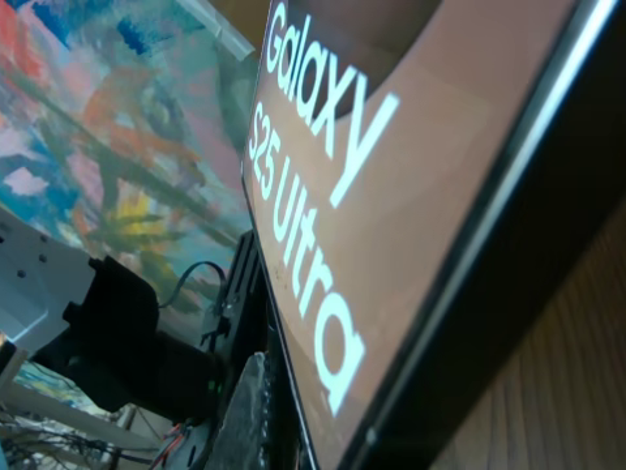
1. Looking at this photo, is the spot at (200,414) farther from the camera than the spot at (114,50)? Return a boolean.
false
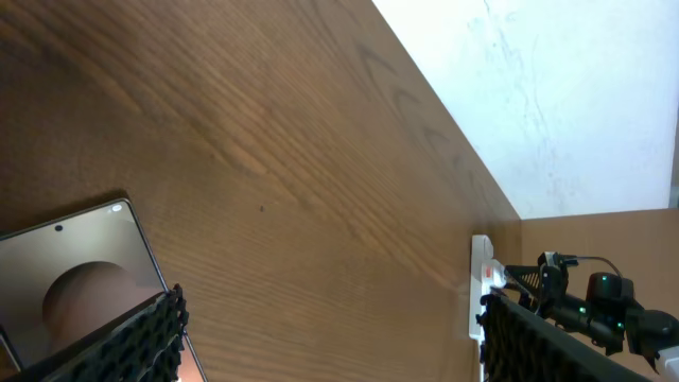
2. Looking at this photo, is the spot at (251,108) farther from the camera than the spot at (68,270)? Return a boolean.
true
